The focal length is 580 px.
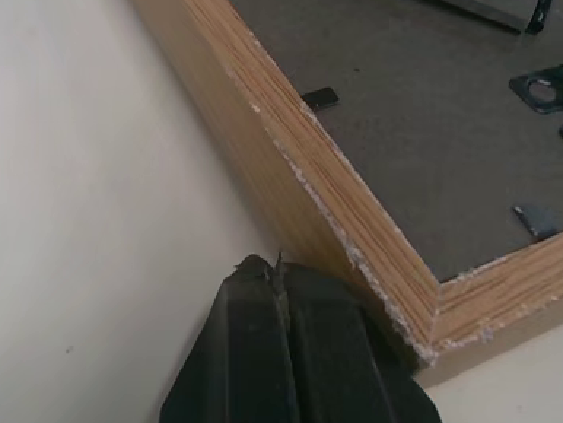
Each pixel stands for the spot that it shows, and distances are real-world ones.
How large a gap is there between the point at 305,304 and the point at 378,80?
0.051 meters

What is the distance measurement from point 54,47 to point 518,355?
118 mm

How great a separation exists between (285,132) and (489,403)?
5.6 centimetres

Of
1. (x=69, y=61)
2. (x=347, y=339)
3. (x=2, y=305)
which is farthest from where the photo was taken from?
(x=69, y=61)

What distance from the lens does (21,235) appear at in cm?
10.2

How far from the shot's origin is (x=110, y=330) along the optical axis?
94 millimetres

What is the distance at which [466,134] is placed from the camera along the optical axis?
10.4 centimetres

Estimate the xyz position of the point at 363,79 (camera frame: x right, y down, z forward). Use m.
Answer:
(0.015, -0.024, 0.109)

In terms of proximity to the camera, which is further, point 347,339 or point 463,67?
point 463,67

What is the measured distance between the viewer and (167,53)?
0.422 feet

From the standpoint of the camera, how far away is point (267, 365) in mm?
67

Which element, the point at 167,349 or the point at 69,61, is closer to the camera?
the point at 167,349

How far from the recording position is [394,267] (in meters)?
0.080

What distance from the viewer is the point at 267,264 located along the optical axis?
0.100 m

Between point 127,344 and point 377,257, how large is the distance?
0.142 ft

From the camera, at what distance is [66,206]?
0.351ft

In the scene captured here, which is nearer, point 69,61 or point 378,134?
point 378,134

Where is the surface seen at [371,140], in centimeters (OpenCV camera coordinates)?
(1.5, -1.2, 9.9)

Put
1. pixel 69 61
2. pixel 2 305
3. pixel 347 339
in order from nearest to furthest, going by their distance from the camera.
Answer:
pixel 347 339 < pixel 2 305 < pixel 69 61

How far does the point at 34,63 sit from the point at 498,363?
0.376 feet

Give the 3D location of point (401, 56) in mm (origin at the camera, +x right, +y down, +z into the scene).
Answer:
(23, -30, 116)

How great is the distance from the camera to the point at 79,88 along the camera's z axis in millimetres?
127
